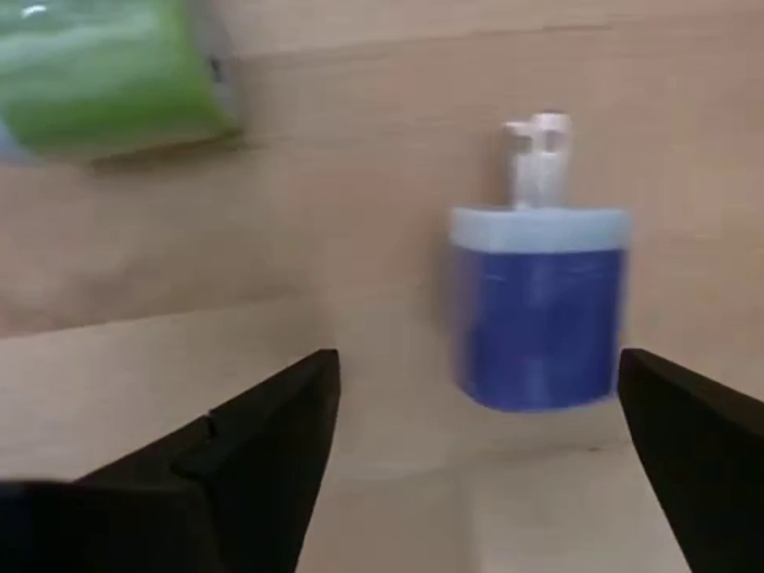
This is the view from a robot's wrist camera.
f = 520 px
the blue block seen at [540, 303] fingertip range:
0.029 m
